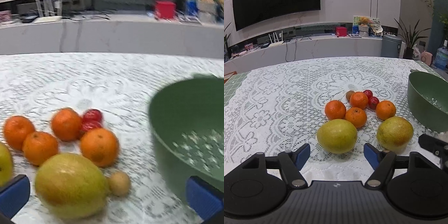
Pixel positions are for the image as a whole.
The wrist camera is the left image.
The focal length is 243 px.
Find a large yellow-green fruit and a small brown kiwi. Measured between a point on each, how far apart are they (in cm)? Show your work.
Large yellow-green fruit: at (71, 186), depth ≈ 20.0 cm
Small brown kiwi: at (119, 184), depth ≈ 24.0 cm
Offset across the image ≈ 4.4 cm
Depth offset = 24.0 - 20.0 = 4.0 cm
Distance = sqrt(offset across the image^2 + depth offset^2) = sqrt(4.4^2 + 4.0^2) = 5.9 cm
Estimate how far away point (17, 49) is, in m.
1.746
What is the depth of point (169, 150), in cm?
18.5
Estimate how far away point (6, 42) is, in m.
1.725
